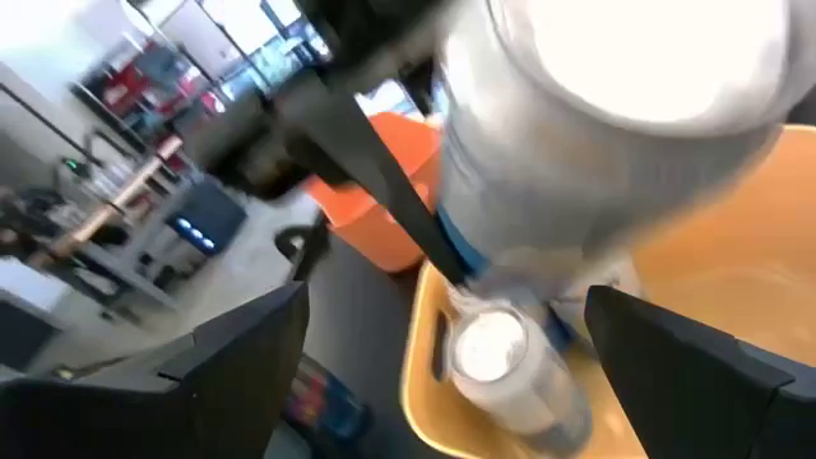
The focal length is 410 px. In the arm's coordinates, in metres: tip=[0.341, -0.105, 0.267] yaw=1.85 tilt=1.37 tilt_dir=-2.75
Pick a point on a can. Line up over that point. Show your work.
Can: pixel (511, 376)
Where the gripper would land: below the picture
Error right in the picture ~ -0.019 m
Error up in the picture ~ 0.068 m
Picture right, in the arm's axes = (cos(yaw), sin(yaw)) = (cos(1.85), sin(1.85)) = (-0.276, 0.961)
Picture up, in the arm's axes = (-sin(yaw), cos(yaw)) = (-0.961, -0.276)
Move = error right * picture right + error up * picture up = -0.019 * (-0.276, 0.961) + 0.068 * (-0.961, -0.276) = (-0.060, -0.037) m
Goal = tip + move = (0.341, -0.105) + (-0.060, -0.037) = (0.281, -0.142) m
Length of the move = sqrt((-0.060)**2 + (-0.037)**2) = 0.070 m
Lined up already (within 0.02 m)? 0.070 >= 0.02, so no
